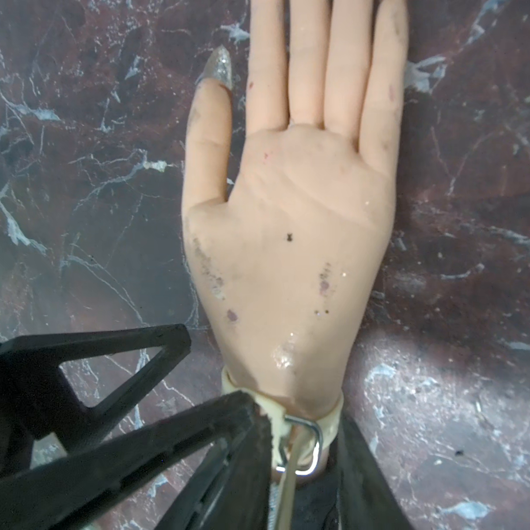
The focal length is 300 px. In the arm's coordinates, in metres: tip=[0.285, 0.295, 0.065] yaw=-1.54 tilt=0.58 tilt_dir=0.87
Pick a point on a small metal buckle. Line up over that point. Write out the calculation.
Small metal buckle: pixel (296, 420)
Where the gripper would land: (325, 401)
Offset right in the image ≈ -0.008 m
Offset up in the image ≈ -0.005 m
Image right, in the arm's axes = (cos(yaw), sin(yaw)) = (cos(-1.54), sin(-1.54)) = (0.031, -1.000)
Image up, in the arm's axes = (-sin(yaw), cos(yaw)) = (1.000, 0.031)
Move = offset right * image right + offset up * image up = -0.008 * (0.031, -1.000) + (-0.005) * (1.000, 0.031) = (-0.005, 0.008) m
Target = tip + move = (0.285, 0.295) + (-0.005, 0.008) = (0.280, 0.303) m
Distance to move = sqrt((-0.005)^2 + 0.008^2) = 0.009 m
Already lined up (within 0.02 m)? 0.009 < 0.02, so yes
